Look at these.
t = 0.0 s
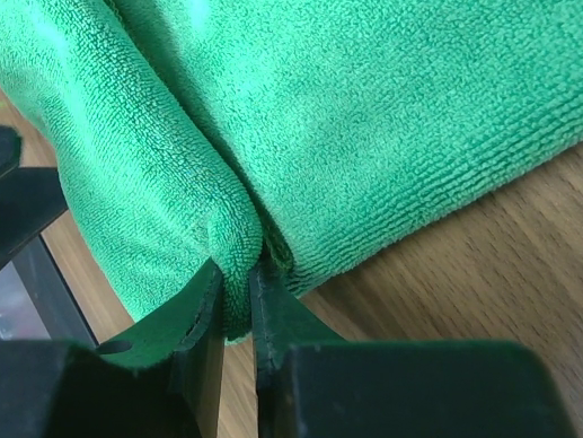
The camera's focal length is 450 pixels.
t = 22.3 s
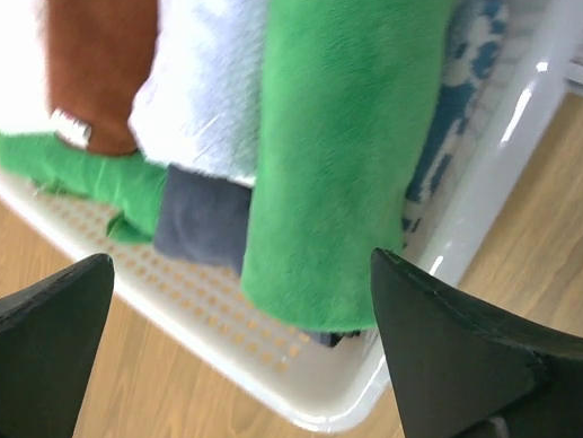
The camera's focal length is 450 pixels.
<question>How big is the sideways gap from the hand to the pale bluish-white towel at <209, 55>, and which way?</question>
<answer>left: 1.6 centimetres</answer>
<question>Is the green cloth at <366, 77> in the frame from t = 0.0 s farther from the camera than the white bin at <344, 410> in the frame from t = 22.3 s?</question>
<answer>no</answer>
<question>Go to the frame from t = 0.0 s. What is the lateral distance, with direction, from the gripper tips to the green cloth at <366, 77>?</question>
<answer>right: 3.0 centimetres</answer>
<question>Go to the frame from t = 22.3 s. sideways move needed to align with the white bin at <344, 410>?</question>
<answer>right: 5.0 centimetres</answer>
